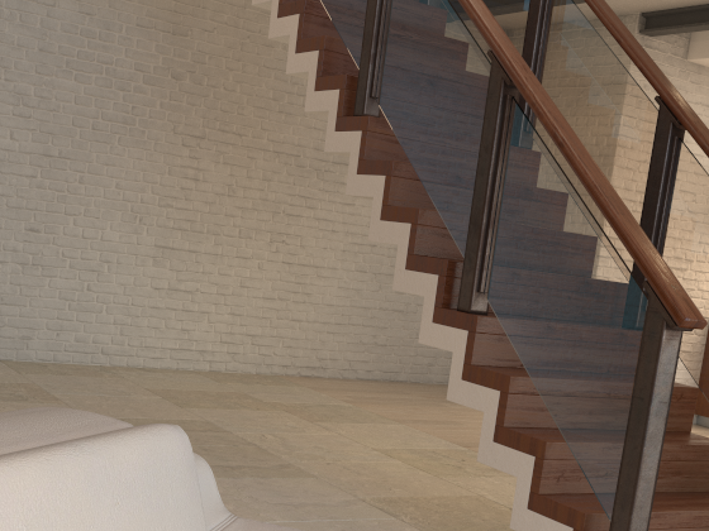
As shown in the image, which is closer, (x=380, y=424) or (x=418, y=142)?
(x=418, y=142)

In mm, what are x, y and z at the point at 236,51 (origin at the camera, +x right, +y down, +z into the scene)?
(-848, -1529, 8469)

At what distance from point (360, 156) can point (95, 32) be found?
11.7 ft

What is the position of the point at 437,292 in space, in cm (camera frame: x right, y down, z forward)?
(33, 11, 443)

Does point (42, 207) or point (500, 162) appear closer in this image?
point (500, 162)

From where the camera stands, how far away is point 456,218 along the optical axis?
175 inches

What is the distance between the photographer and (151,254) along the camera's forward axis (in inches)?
325

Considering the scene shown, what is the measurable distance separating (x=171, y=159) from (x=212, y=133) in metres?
0.37

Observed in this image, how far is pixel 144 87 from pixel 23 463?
675 centimetres

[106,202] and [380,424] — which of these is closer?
[380,424]

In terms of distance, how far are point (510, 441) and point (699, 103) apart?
556 cm

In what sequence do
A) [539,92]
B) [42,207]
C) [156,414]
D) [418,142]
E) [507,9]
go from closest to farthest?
[539,92] < [418,142] < [507,9] < [156,414] < [42,207]

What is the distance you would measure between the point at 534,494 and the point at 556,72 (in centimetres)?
239

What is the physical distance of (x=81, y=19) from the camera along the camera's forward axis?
7.91 m

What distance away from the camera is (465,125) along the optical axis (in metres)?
4.47

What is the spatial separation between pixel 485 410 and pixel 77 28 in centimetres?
494

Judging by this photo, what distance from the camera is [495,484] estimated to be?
555cm

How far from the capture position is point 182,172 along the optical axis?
8329 mm

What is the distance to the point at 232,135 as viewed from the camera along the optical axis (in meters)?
8.50

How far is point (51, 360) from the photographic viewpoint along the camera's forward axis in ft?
26.0

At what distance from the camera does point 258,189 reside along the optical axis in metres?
8.63

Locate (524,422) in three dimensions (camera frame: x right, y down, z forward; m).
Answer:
(0.63, 0.58, 4.02)

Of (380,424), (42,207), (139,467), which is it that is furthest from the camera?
(42,207)
